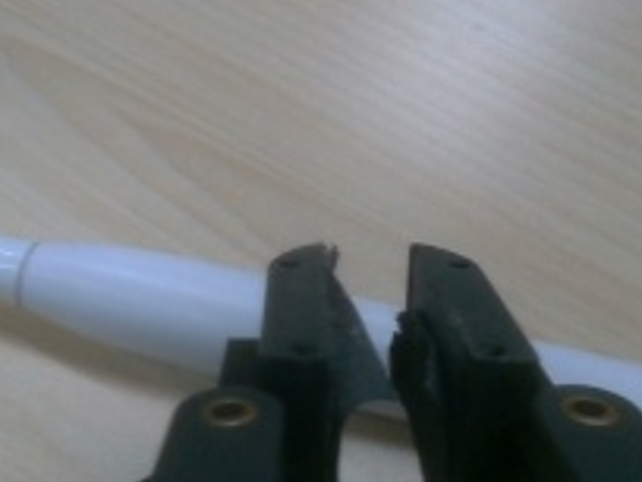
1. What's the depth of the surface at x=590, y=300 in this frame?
19.9 centimetres.
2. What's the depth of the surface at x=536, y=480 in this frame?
7.0 centimetres.
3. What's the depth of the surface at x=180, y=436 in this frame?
6.6 centimetres.
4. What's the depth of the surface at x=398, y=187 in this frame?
20.9 centimetres.
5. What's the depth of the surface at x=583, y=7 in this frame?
28.3 centimetres.
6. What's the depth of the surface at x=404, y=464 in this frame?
16.1 centimetres.
